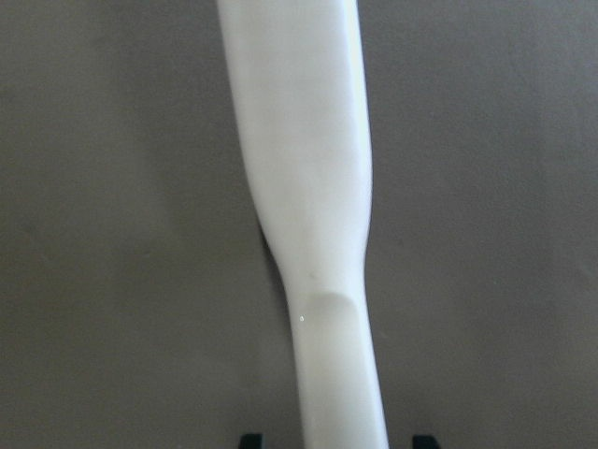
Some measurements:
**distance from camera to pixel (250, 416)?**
19.9 centimetres

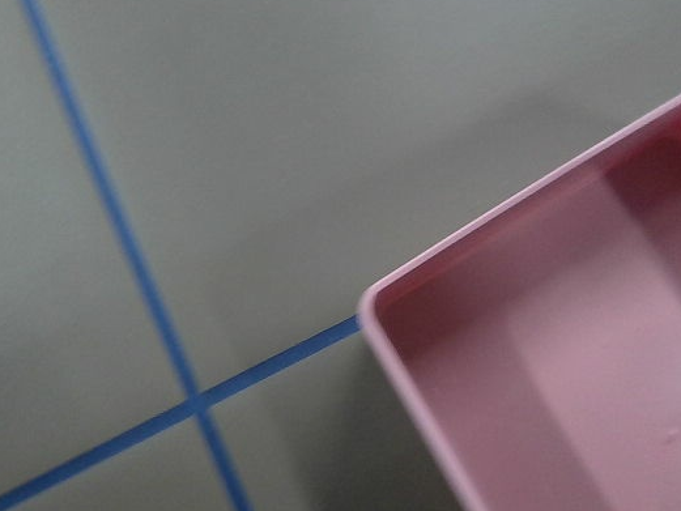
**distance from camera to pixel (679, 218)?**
37.9 centimetres

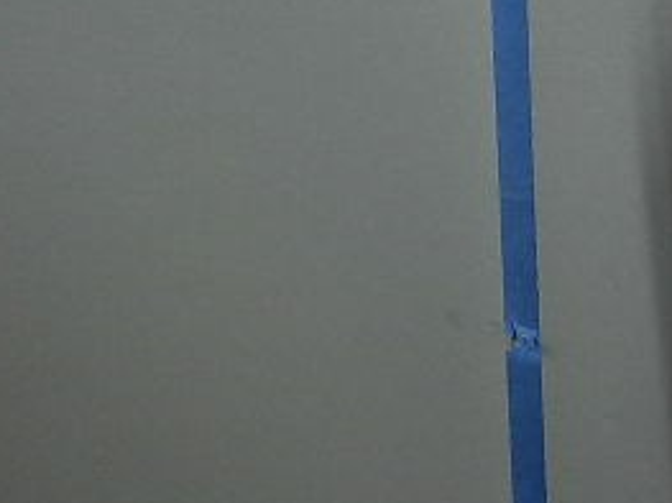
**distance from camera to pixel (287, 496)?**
34.8 centimetres

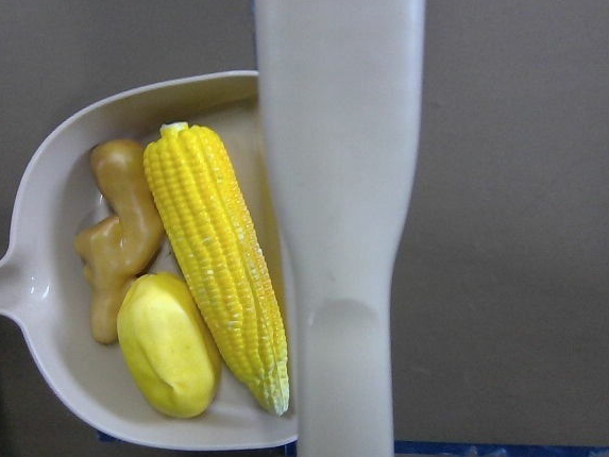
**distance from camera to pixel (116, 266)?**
30.6 centimetres

